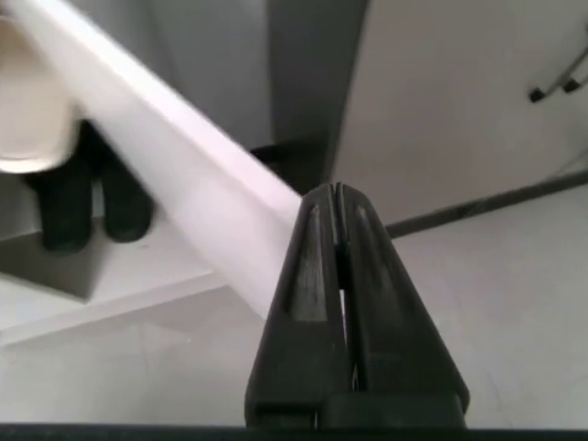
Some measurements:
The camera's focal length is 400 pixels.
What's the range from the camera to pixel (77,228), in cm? 57.3 cm.
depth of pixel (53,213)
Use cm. 57.8 cm.
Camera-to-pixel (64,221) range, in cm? 57.4 cm.
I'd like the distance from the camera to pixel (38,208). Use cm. 59.0 cm.
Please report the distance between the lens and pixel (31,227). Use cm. 64.1 cm.
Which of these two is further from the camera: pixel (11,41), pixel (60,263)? Pixel (60,263).
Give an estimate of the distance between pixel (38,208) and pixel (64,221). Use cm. 5.2 cm.
